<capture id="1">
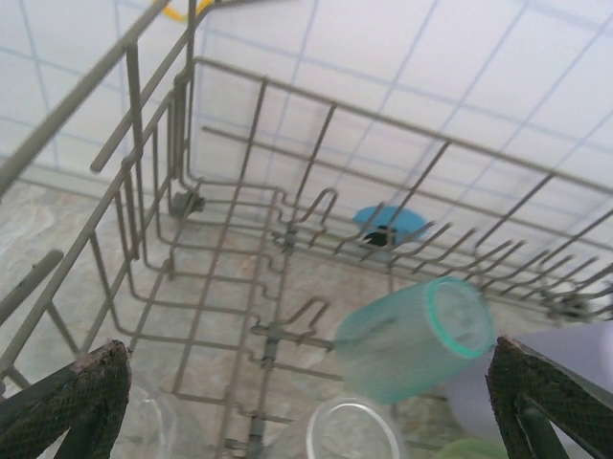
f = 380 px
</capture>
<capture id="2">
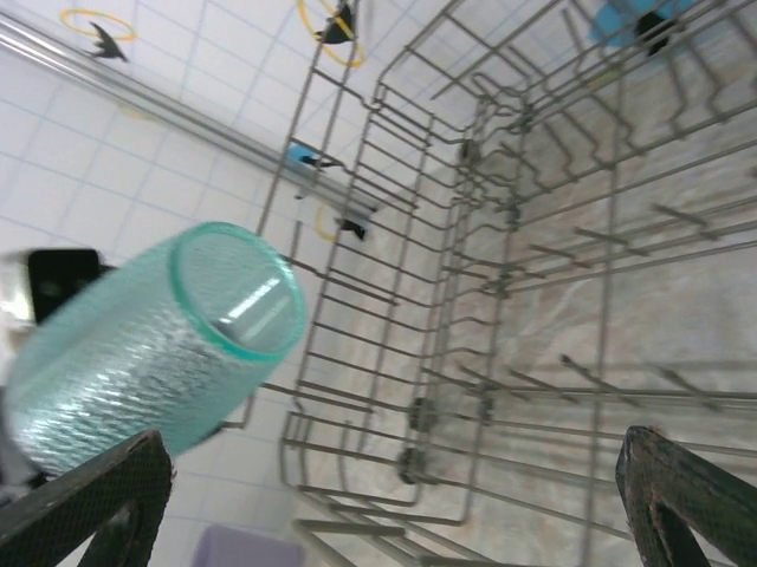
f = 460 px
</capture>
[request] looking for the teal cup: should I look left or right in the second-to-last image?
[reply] right
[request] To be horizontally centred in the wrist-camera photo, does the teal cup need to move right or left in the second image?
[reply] right
